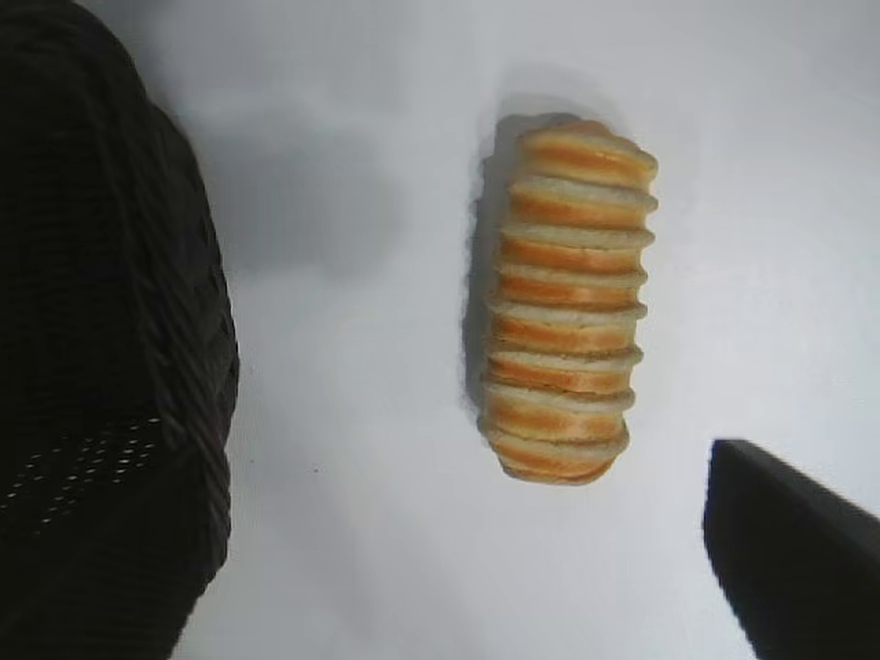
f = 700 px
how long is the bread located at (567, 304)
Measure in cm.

Roughly 13.9cm.

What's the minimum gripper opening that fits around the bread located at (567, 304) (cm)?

Roughly 5.8cm.

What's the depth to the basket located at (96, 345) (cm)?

Roughly 29.6cm.

